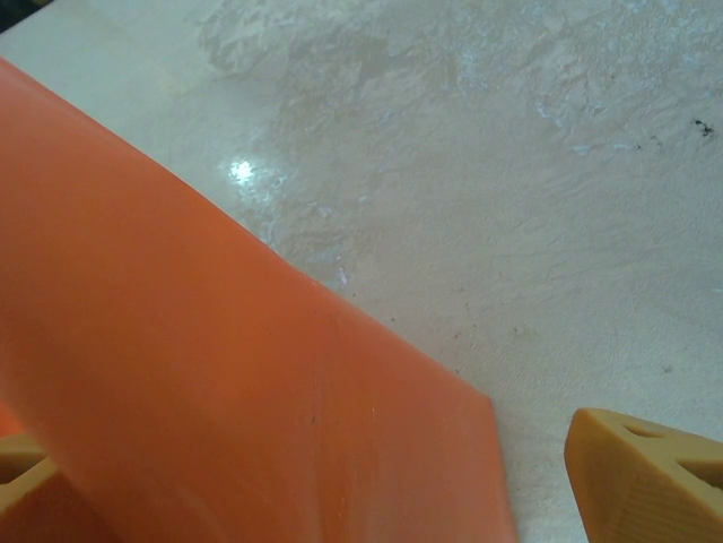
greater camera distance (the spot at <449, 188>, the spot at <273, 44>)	The spot at <273, 44>
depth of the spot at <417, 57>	26 centimeters
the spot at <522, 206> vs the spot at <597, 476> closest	The spot at <597, 476>
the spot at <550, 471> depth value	19 centimeters
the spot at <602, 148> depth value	21 centimeters
